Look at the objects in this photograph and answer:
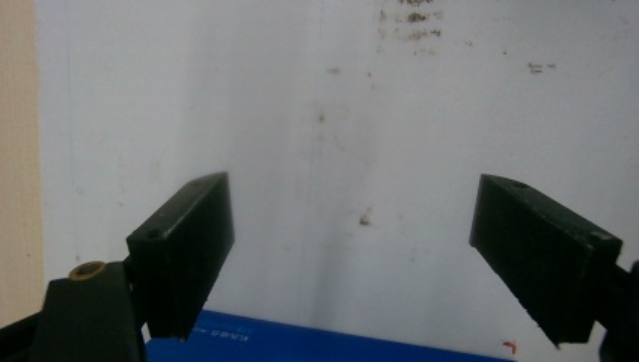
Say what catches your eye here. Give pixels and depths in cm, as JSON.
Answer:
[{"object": "blue box", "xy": [317, 341], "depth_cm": 22.7}]

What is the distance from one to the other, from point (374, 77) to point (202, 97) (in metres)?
0.118

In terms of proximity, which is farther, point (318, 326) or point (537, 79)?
point (318, 326)

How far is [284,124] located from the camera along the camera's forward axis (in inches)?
8.77

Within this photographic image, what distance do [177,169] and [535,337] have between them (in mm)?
279

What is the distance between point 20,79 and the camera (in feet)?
0.783

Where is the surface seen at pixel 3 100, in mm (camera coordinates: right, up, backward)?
(-235, 60, -242)

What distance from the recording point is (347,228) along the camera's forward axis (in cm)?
22.8

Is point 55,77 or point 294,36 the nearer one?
point 294,36

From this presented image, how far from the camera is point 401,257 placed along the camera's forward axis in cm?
22.7

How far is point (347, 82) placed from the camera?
214mm

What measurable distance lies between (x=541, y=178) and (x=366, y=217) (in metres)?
0.115

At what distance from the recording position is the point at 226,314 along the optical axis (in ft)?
0.807

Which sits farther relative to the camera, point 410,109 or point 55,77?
point 55,77

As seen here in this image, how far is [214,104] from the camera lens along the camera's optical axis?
22.6 centimetres

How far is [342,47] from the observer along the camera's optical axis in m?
0.212

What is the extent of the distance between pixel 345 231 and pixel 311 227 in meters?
0.024

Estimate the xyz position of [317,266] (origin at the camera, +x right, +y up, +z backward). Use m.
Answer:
(-0.002, -0.061, -0.234)
